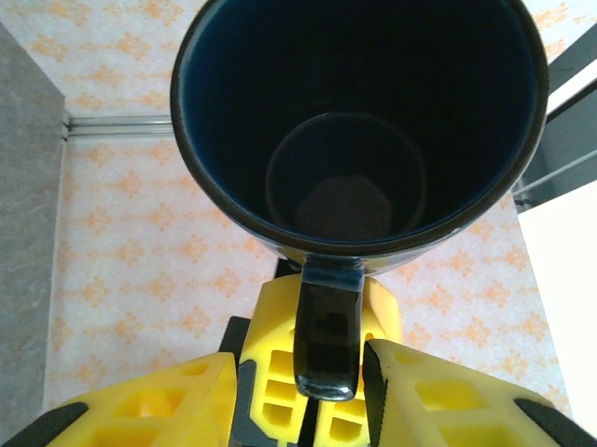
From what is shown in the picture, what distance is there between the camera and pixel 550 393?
71.5cm

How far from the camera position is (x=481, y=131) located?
0.346ft

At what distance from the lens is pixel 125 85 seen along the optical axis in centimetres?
66.9

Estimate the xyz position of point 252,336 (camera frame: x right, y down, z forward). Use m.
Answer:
(-0.014, 0.039, 0.128)

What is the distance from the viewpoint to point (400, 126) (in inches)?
5.89

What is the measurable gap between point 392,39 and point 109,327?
2.328ft

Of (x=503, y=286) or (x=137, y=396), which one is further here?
(x=503, y=286)

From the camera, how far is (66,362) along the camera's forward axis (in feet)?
2.126

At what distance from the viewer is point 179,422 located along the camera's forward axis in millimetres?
60

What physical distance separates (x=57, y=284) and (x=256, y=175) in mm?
698

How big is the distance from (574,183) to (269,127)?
2592 millimetres

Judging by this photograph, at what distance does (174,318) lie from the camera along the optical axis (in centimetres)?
68.8

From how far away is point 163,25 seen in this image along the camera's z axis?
0.548 m

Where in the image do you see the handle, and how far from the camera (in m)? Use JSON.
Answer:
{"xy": [326, 335], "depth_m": 0.086}

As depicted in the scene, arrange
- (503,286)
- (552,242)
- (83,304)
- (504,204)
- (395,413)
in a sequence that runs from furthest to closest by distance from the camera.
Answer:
(552,242)
(504,204)
(503,286)
(83,304)
(395,413)

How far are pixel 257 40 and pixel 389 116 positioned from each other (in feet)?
0.205

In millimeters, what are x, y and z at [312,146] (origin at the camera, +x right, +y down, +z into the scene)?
(8, -34, 158)

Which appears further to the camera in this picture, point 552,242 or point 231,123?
point 552,242
